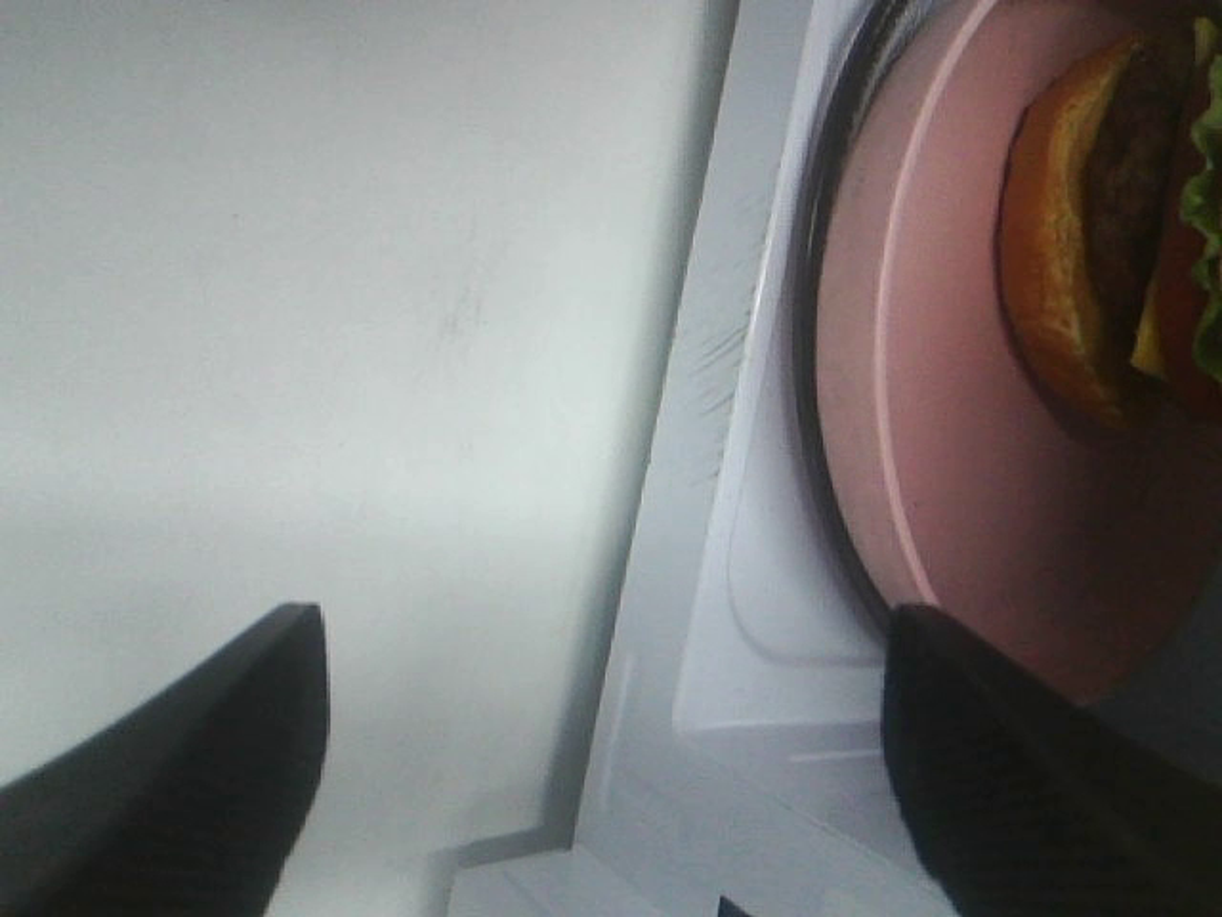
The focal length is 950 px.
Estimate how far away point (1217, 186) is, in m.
0.213
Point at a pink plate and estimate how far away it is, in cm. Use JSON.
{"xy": [1062, 535], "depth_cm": 29.4}
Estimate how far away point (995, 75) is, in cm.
25.8
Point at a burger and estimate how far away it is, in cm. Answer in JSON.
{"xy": [1110, 234], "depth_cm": 24.1}
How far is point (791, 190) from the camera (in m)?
0.228
